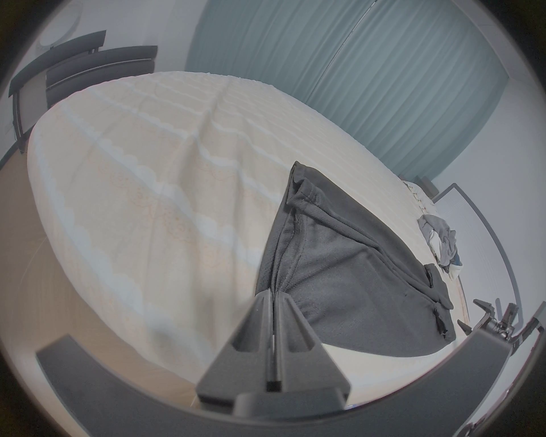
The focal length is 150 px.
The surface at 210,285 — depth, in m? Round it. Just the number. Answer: 0.08
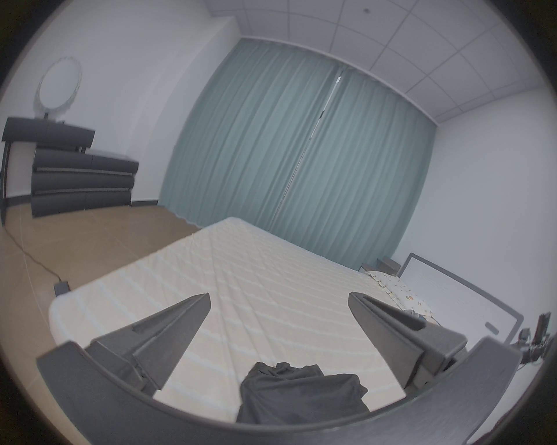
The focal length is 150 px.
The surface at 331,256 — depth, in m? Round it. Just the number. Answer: 1.80
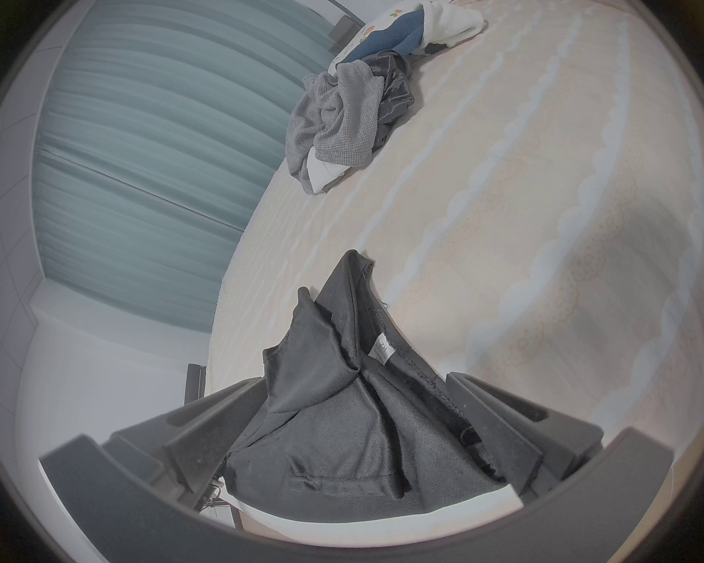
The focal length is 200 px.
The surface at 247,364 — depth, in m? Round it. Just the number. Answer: 0.38
